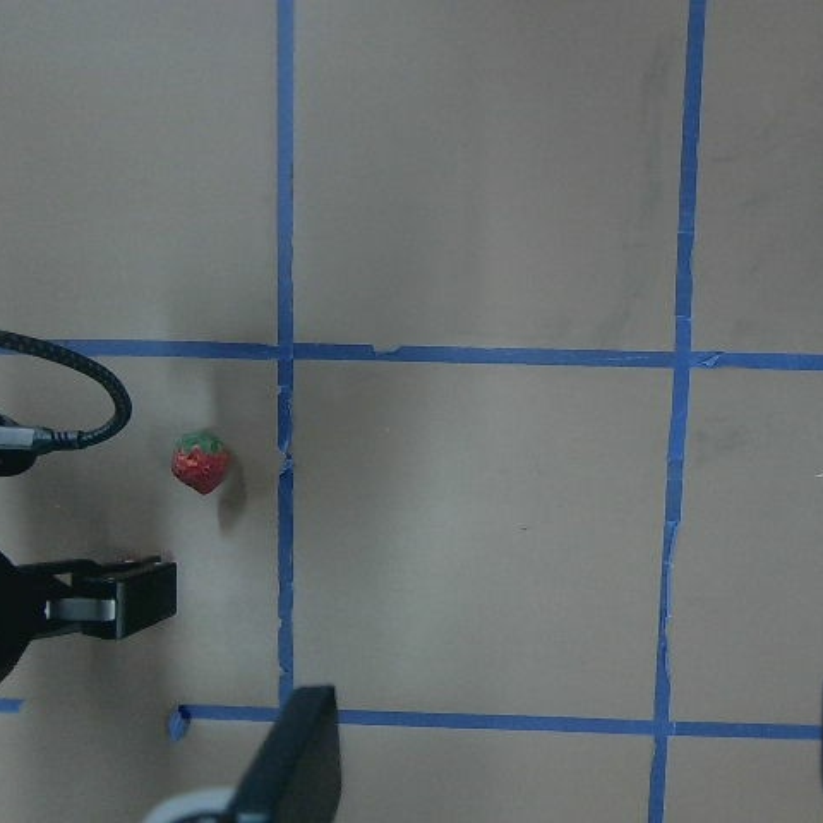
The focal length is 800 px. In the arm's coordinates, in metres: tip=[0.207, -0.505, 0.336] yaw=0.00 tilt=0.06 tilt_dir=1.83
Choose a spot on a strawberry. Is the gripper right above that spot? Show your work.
Strawberry: pixel (201, 458)
Where the gripper would land: (549, 480)
Gap right in the image ≈ -0.205 m
Gap up in the image ≈ 0.021 m
Image right, in the arm's axes = (cos(yaw), sin(yaw)) = (cos(0.00), sin(0.00)) = (1.000, 0.000)
Image up, in the arm's axes = (-sin(yaw), cos(yaw)) = (0.000, 1.000)
Move = gap right × image right + gap up × image up = -0.205 × (1.000, 0.000) + 0.021 × (0.000, 1.000) = (-0.205, 0.021) m
Target = tip + move = (0.207, -0.505) + (-0.205, 0.021) = (0.002, -0.484) m
Distance to move = √((-0.205)² + 0.021²) = 0.206 m
Lined up (within 0.02 m)? 0.206 ≥ 0.02, so no
